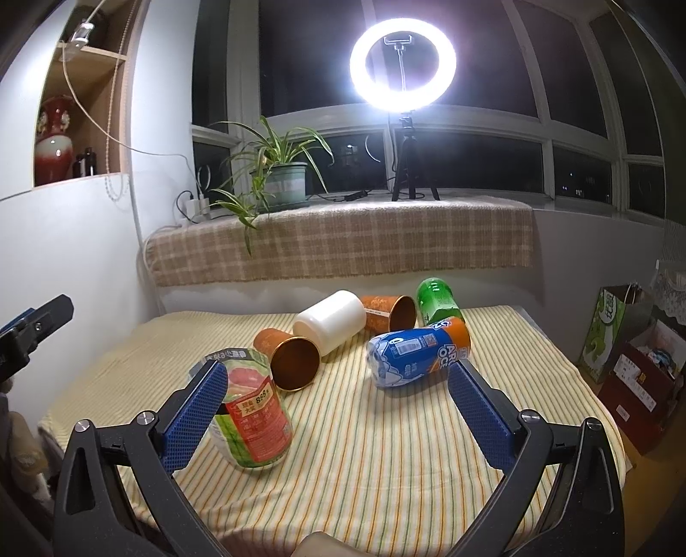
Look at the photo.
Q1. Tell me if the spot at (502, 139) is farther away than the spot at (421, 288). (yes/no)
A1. yes

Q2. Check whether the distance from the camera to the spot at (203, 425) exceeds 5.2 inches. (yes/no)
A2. no

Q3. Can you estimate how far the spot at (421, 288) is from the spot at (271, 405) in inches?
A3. about 13.2 inches

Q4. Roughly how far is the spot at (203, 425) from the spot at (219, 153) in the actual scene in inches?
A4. about 49.5 inches

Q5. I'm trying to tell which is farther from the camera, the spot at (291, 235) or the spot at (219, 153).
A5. the spot at (219, 153)

